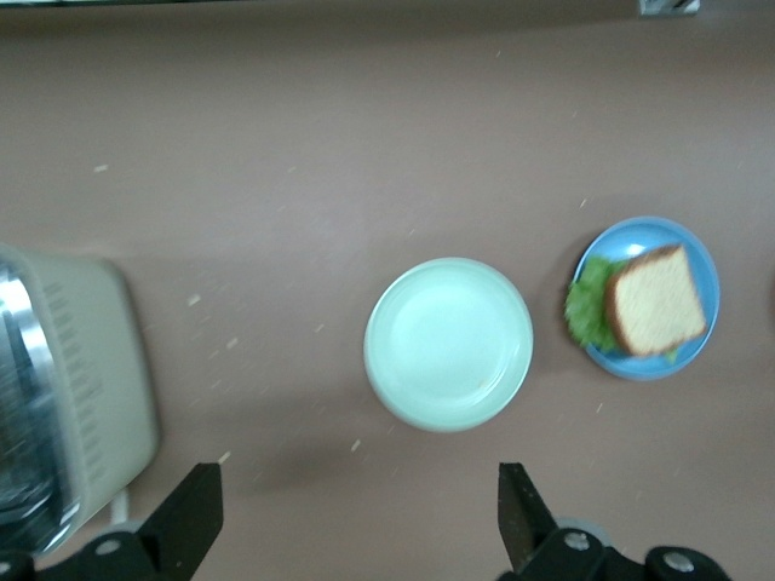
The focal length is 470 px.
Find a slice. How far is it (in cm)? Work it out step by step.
Pixel: (655, 314)
Edges: (638, 257), (666, 351)
Apparent size = sqrt((666 - 638)^2 + (351 - 257)^2) = 98 px
Physical size: about 11.2 cm
Distance from the camera = focal length * physical size / apparent size = 470 * 11.2 / 98 = 53.7 cm
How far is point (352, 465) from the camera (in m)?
0.56
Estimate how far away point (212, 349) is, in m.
0.54
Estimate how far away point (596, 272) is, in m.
0.56
